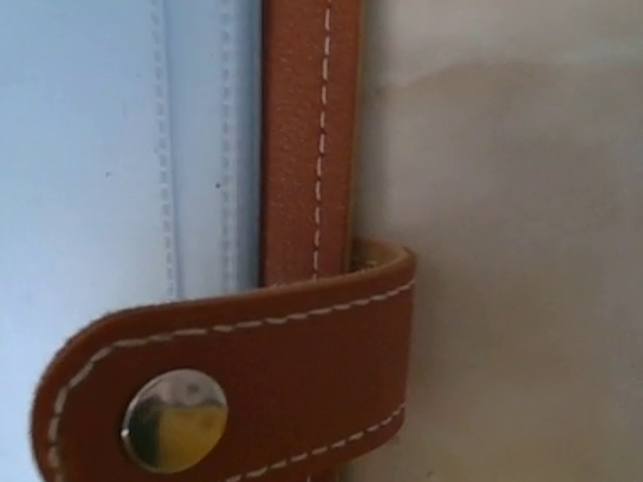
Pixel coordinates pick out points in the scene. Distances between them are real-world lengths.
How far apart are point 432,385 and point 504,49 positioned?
4.4 centimetres

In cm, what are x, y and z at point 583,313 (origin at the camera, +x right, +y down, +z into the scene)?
(3.2, 0.9, 8.2)

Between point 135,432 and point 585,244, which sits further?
point 585,244

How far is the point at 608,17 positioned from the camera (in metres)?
0.075

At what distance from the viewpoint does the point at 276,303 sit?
0.211 feet

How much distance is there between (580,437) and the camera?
8.5cm

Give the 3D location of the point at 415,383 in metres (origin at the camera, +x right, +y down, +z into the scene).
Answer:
(0.013, 0.020, 0.091)

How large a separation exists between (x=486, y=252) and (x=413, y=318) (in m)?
0.013

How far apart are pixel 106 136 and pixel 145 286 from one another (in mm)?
21

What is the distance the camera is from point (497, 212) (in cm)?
8.3

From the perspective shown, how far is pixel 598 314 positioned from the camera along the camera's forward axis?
82 millimetres

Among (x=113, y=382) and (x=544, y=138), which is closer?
(x=113, y=382)

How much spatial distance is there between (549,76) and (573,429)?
1.73 inches

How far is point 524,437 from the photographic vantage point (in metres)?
0.087

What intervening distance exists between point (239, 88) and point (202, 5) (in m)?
0.011

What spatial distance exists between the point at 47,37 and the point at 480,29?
55mm

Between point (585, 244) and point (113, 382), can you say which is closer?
point (113, 382)

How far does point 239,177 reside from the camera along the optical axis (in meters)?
0.083

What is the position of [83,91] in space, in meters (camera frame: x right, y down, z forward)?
(-0.032, -0.020, 0.087)

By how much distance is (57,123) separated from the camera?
0.089m

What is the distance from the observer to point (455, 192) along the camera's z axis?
0.084m
